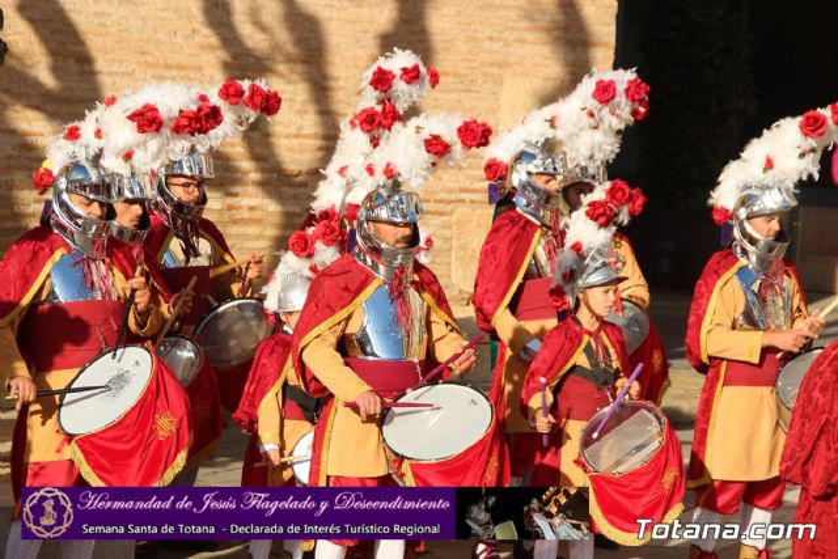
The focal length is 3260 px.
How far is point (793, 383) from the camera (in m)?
14.850
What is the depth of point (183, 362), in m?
15.470
